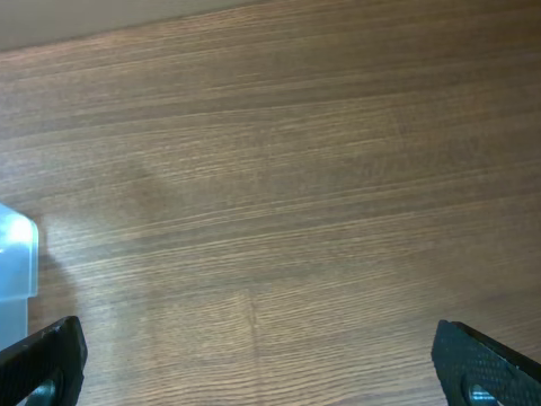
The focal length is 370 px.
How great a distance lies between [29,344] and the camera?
0.241 feet

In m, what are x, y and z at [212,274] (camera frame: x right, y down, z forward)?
(-0.050, 0.062, 0.315)

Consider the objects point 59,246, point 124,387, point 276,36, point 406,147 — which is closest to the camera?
point 124,387

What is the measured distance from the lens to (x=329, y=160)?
34.5 centimetres

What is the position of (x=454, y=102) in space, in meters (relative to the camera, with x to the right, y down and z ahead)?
(0.184, -0.101, 0.363)

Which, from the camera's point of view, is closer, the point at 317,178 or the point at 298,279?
the point at 298,279

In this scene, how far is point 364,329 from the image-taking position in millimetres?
303

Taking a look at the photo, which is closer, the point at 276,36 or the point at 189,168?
the point at 189,168

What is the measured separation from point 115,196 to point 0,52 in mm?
209

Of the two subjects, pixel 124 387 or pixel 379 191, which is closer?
pixel 124 387

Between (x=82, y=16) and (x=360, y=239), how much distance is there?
35.3cm

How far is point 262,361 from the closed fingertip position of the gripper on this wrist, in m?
0.222

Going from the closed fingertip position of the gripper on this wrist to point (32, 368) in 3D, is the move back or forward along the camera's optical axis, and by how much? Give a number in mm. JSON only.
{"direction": "back", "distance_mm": 22}

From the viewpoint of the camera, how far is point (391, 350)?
0.299m

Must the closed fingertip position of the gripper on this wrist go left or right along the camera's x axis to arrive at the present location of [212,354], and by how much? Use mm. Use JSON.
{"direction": "left", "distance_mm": 46}

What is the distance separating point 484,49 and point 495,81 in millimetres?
40

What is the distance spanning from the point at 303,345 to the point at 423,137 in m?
0.223

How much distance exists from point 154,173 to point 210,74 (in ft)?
0.379

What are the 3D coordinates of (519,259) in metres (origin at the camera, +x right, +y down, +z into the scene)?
(0.219, 0.050, 0.320)

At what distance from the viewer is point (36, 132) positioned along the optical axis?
1.148ft

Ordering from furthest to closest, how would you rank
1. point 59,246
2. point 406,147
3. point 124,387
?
1. point 406,147
2. point 59,246
3. point 124,387

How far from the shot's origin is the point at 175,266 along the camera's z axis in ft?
1.038

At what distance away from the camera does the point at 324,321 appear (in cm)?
30.5

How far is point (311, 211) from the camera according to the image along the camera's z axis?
0.331m

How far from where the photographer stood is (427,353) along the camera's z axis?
11.76 inches

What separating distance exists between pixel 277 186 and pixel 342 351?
5.93 inches

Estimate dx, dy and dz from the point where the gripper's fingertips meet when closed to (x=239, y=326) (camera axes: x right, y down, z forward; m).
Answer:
(-0.025, 0.068, 0.209)
